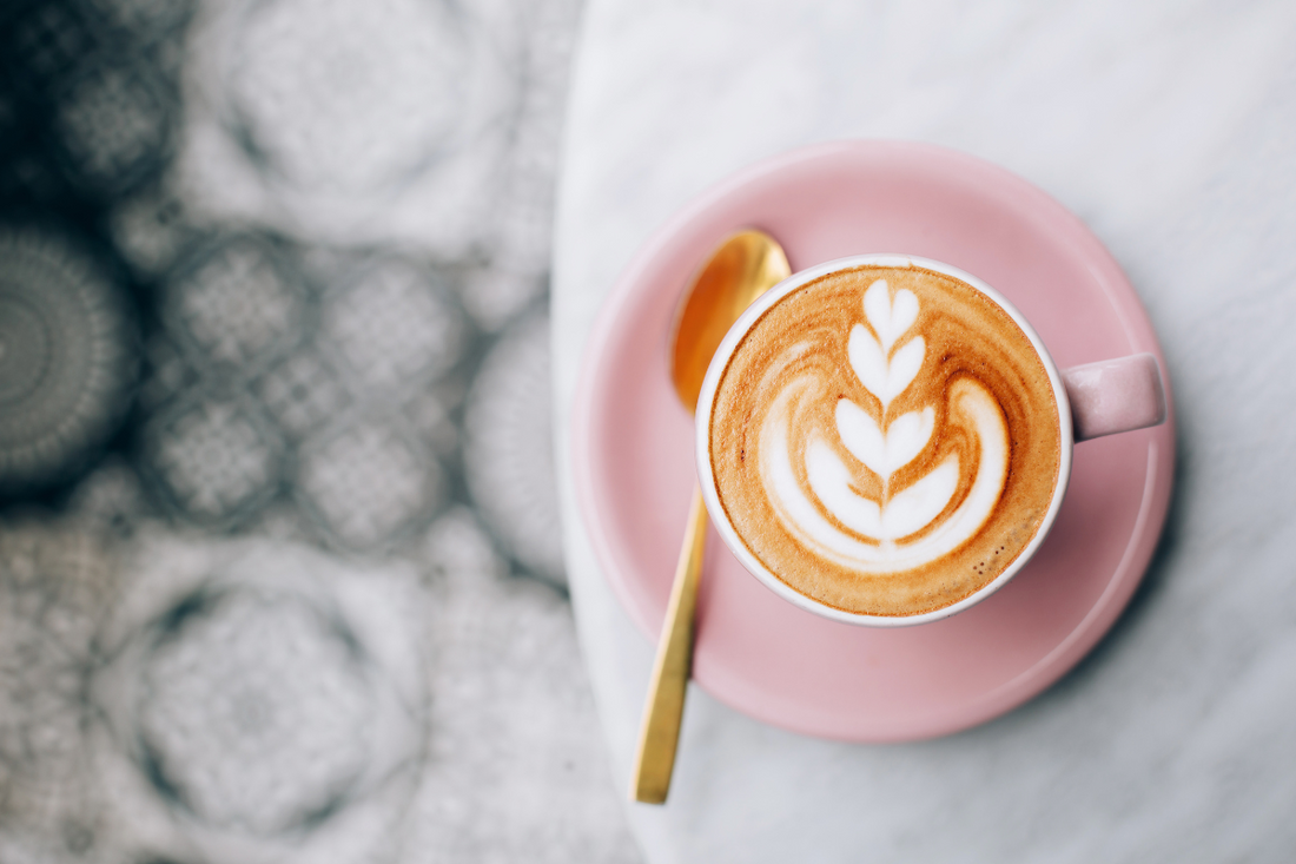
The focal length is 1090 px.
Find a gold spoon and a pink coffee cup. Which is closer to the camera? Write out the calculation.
Gold spoon: pixel (688, 371), depth ≈ 28.8 cm
Pink coffee cup: pixel (1073, 397), depth ≈ 24.4 cm
Depths: 24.4 < 28.8
Closer: pink coffee cup
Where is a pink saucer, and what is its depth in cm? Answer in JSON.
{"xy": [775, 630], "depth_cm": 28.4}
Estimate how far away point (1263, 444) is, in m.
0.293
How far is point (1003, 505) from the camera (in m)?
0.252
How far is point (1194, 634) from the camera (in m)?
0.294
